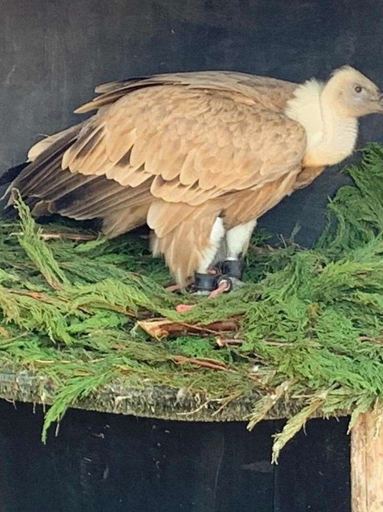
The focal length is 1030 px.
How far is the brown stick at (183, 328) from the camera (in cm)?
221.7
